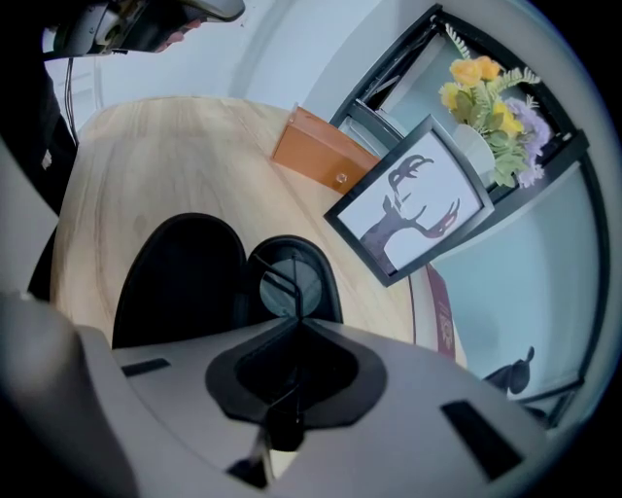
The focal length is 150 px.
(1) What's the 3D distance the point at (272, 168) to the point at (334, 259), in centimeters? A rough figure will do.
Solution: 17 cm.
(2) Please report the distance between the lens and the point at (317, 124). Report lengths in centimeters. A rough figure will do.
Solution: 22 cm.
(3) Give me the range from the camera to the point at (272, 168). Report lengths in centimeters. A rough figure will do.
Solution: 22 cm.
(4) How far is the point at (199, 193) from where the picture was taken, in centimeters? A rough figure will do.
Solution: 14 cm.
(5) Estimate the true distance between the point at (367, 123) and the point at (389, 144). Report lengths in centimeters. A rough figure will do.
Solution: 18 cm.
(6) What is the range offset of the point at (389, 144) behind the point at (423, 248), in centimeters? A rough figure will do.
Solution: 45 cm.
